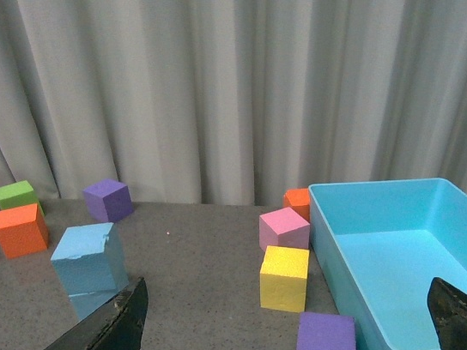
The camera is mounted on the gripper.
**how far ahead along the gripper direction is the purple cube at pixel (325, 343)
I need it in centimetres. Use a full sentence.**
Along where the gripper points, the separation between its tips and the purple cube at pixel (325, 343) is 15.1 centimetres.

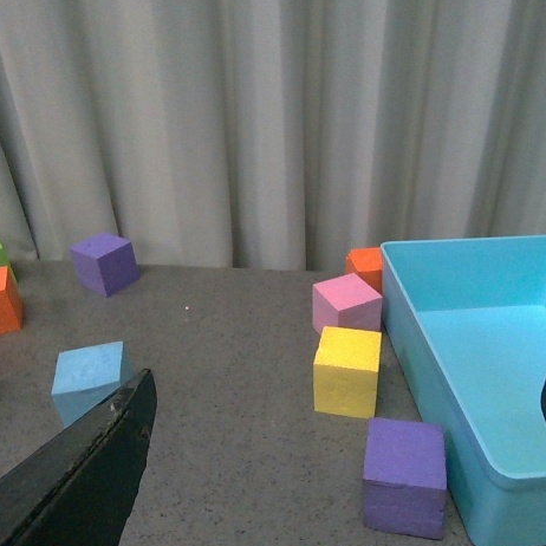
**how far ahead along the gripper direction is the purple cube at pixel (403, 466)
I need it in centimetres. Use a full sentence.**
Along where the gripper points, the separation between its tips and the purple cube at pixel (403, 466) is 14.7 centimetres.

